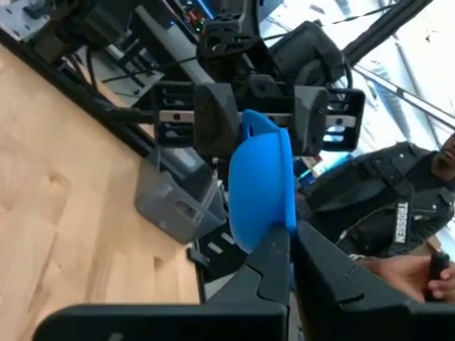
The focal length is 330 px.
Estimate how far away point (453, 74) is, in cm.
410.6
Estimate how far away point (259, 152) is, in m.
0.115
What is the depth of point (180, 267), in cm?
51.9
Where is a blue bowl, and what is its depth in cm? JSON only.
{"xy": [260, 168], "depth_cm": 11.2}
